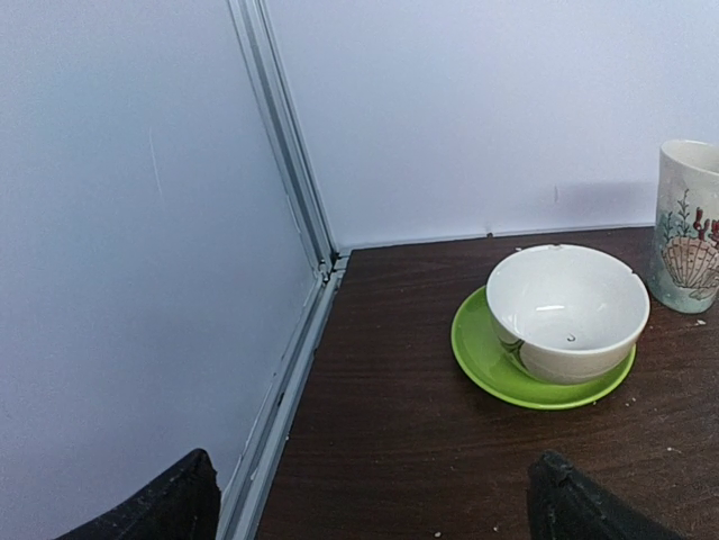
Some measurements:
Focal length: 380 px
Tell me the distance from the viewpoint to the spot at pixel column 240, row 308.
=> Estimated at 13.2 inches.
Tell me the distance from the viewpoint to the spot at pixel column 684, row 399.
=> Estimated at 8.0 inches.
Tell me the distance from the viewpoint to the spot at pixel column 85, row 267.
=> Estimated at 6.9 inches.
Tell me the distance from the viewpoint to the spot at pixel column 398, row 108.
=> Estimated at 15.9 inches.
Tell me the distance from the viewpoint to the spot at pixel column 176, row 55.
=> Estimated at 9.8 inches.
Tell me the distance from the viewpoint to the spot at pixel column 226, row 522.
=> Estimated at 8.4 inches.
